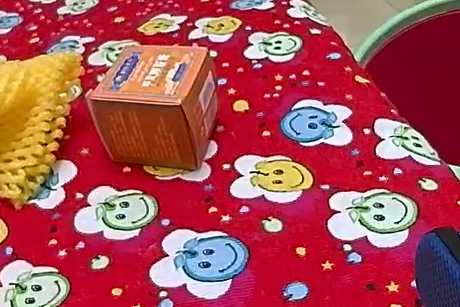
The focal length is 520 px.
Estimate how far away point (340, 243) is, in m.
0.195
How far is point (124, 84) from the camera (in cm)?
24.7
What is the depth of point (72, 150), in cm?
27.7
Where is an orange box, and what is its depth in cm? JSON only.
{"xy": [154, 107], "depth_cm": 23.5}
